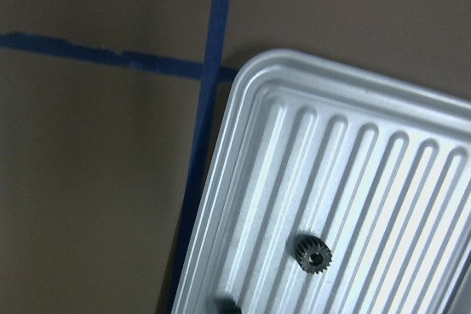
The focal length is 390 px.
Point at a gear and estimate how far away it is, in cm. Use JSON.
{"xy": [313, 255], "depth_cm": 25.1}
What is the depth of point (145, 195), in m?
0.246
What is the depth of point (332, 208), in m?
0.250
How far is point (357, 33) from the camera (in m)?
0.223
